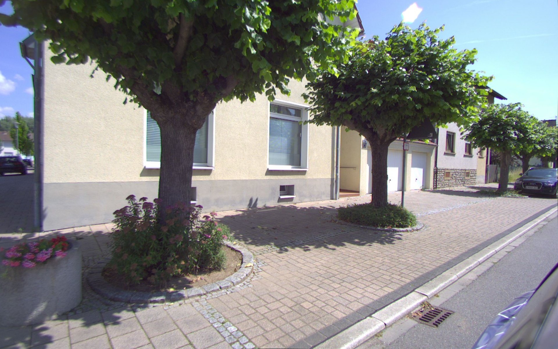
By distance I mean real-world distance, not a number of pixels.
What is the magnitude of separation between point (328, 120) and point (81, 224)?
592cm

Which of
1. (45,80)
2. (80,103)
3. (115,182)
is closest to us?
(45,80)

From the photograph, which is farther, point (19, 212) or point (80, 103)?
point (19, 212)

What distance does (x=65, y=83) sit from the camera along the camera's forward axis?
18.6 feet

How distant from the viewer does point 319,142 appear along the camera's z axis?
10594 mm

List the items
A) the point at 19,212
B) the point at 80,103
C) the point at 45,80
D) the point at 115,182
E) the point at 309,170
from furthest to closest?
the point at 309,170
the point at 19,212
the point at 115,182
the point at 80,103
the point at 45,80

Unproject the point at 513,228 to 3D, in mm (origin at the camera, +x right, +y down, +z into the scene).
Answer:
(5895, 1370, 7130)

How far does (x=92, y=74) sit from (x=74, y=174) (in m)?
3.56

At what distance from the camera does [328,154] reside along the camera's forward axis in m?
10.9

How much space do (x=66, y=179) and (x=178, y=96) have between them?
3.76 meters

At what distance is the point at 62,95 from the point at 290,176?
252 inches

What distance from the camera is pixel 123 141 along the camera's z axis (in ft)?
21.0

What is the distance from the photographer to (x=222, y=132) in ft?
26.3

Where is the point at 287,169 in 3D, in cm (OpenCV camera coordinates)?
(42, -4, 964)

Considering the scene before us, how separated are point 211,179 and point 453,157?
17.8 meters

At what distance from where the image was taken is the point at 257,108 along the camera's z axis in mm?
8776

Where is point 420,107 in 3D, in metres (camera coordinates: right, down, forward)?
(3.44, -1.45, 6.84)

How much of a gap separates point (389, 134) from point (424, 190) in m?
9.72

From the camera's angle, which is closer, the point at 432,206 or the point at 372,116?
the point at 372,116

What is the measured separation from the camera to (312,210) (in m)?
8.41

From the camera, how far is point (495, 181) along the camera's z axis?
24827mm

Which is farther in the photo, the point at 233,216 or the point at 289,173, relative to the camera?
the point at 289,173

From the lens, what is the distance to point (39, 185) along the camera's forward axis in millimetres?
5900
